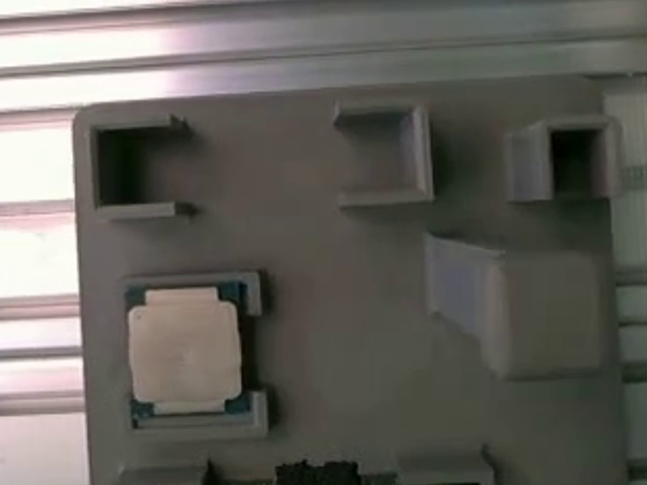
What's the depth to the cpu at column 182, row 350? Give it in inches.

about 12.7 in

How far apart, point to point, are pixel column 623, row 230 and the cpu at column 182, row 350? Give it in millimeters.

about 186 mm

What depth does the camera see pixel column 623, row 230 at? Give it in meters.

about 0.350 m

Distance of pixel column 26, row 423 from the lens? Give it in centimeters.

about 34.5 cm

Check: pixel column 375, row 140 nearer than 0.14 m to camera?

no

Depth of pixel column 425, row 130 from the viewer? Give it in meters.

about 0.299 m

